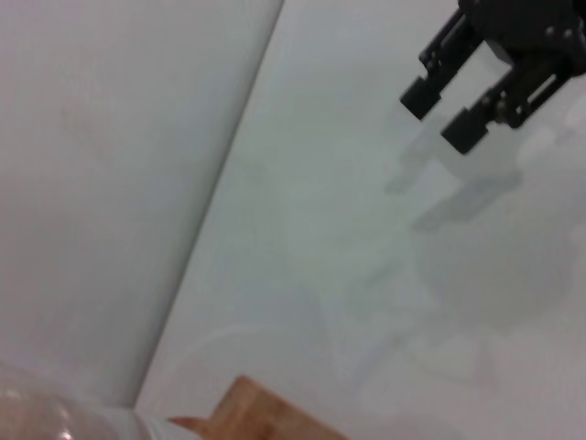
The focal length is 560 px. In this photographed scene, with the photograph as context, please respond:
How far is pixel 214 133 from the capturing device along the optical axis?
53.4cm

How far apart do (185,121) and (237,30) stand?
4.74 inches

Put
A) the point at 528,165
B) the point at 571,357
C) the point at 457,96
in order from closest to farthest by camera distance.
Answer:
the point at 571,357 → the point at 528,165 → the point at 457,96

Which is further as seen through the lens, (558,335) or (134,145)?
(134,145)

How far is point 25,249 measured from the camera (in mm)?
383

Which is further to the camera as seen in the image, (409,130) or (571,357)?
(409,130)

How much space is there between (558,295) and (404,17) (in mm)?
294

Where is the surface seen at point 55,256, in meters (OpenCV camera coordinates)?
(-0.165, 0.024, 0.403)

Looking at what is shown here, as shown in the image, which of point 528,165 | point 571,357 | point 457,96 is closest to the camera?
point 571,357

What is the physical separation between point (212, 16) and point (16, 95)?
0.219m

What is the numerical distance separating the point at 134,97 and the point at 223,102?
111mm

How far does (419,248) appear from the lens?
39.8 cm

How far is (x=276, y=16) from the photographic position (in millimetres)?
604

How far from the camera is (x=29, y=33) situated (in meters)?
0.375

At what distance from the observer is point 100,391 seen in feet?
1.441

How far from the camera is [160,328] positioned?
48.0 centimetres

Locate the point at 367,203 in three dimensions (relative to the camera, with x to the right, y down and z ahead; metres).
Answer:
(0.063, -0.015, 0.435)

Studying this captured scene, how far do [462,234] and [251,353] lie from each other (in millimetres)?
175

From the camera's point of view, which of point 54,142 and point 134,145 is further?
point 134,145

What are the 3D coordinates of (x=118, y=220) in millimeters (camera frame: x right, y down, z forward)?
(-134, -2, 447)

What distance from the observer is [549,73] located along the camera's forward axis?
0.898ft

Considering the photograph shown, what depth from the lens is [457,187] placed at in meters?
0.409

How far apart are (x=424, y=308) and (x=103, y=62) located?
29.6 cm
